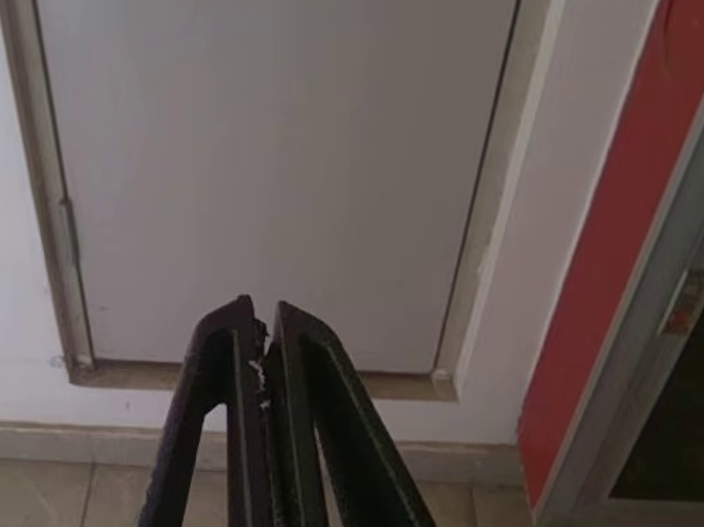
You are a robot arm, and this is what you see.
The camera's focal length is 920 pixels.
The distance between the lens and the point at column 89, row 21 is 99.2 centimetres.
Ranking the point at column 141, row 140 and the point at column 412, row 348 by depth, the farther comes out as the point at column 412, row 348.
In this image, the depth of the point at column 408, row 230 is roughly 120.2 centimetres.
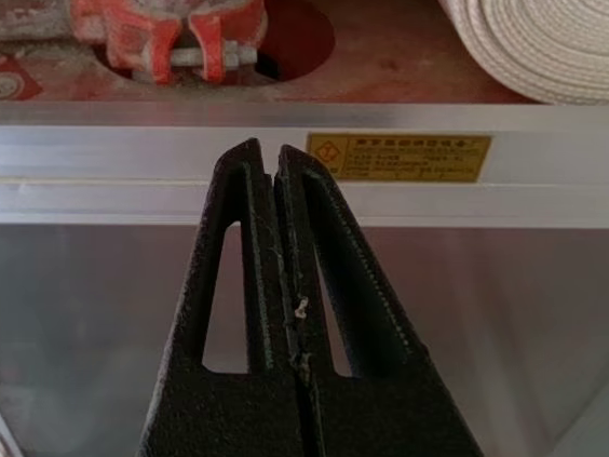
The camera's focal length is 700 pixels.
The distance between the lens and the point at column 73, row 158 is 35.8 centimetres.
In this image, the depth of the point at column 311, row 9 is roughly 43.3 centimetres.
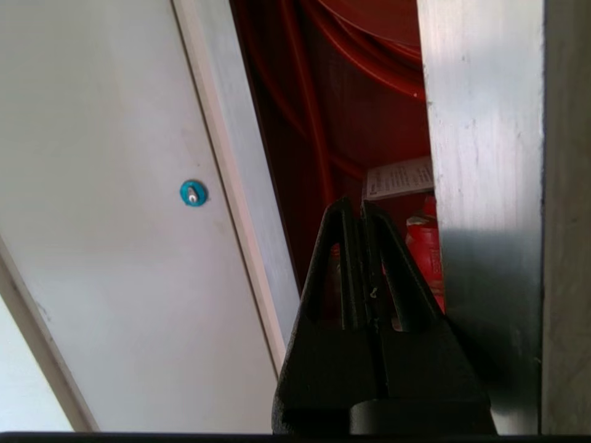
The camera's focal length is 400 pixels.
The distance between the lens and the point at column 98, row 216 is 80.5 centimetres.
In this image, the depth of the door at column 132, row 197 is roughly 77.6 centimetres.
